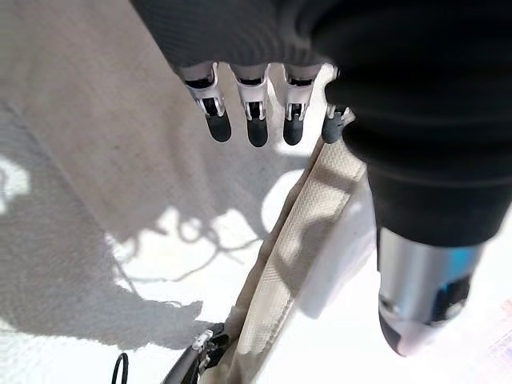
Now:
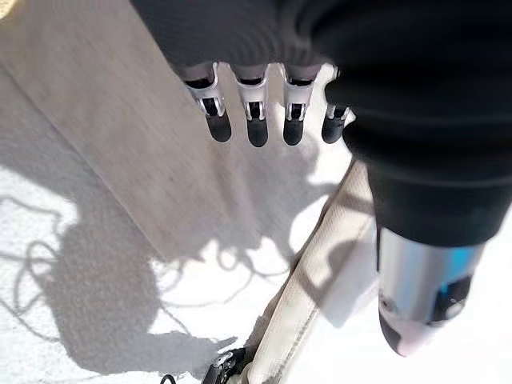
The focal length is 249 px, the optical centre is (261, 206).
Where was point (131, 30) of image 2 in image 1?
out of view
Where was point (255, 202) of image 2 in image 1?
[208, 175]
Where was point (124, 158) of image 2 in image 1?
[67, 122]
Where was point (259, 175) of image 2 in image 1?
[213, 147]
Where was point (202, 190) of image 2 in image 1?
[152, 161]
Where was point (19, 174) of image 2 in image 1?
out of view
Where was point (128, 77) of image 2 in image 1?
[75, 36]
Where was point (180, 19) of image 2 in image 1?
on the gripper
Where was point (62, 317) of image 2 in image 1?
out of view
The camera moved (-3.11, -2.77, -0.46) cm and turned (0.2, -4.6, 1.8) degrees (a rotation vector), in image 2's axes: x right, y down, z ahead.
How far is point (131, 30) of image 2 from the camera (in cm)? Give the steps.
In image 1: out of view, so can't triangulate
Estimated depth ≈ 28.6 cm
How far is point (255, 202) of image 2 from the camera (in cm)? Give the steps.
In image 1: (208, 175)
Lens distortion: small
Corrected for the turn = (208, 175) rotated by (-0.2, 4.6, -1.8) degrees = (228, 178)
Disparity in x = 228 - 255 = -27 px
Pixels from centre = 228 - 261 = -33 px
Depth = (focal length * move right - pixels from centre * move ahead) / disparity = (249 * (-3.11) - (-33) * (-0.46)) / (-27) = (-774.39 - 15.18) / (-27) = -789.57 / (-27) = 29.2 cm
